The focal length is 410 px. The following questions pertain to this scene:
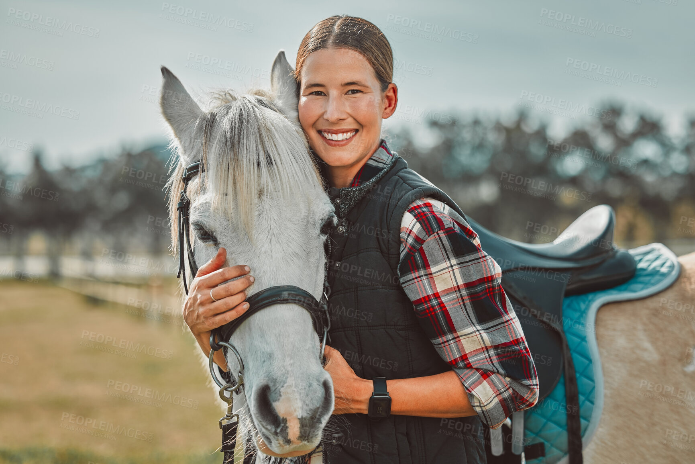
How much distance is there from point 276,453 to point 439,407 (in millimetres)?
562

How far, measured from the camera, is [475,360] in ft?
4.62

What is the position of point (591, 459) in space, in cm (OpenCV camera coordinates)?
(120, 111, 202)

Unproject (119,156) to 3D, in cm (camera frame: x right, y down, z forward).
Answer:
(-1872, -624, 3394)

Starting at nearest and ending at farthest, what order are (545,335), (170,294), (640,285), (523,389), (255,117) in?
(523,389) < (255,117) < (545,335) < (640,285) < (170,294)

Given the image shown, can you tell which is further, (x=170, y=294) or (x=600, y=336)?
(x=170, y=294)

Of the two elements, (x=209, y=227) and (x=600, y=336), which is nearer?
(x=209, y=227)

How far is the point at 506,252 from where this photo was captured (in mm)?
2230

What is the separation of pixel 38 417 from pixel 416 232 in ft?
30.2

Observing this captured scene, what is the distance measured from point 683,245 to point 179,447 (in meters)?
16.6

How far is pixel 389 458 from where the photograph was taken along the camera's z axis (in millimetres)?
1427

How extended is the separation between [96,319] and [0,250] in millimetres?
36763

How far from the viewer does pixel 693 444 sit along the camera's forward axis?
204 cm

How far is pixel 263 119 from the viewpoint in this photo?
170 centimetres

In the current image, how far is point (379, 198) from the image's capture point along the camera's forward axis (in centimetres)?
158

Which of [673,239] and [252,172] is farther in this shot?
[673,239]

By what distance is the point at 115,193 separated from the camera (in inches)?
1357

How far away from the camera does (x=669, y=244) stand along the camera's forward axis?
15234 millimetres

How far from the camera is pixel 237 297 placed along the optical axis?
1385 millimetres

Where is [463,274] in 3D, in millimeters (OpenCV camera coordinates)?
(396, 147, 1412)

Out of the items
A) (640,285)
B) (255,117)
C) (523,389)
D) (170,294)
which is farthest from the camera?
(170,294)

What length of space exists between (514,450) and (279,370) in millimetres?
1285

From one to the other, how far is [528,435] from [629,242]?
26.1 m
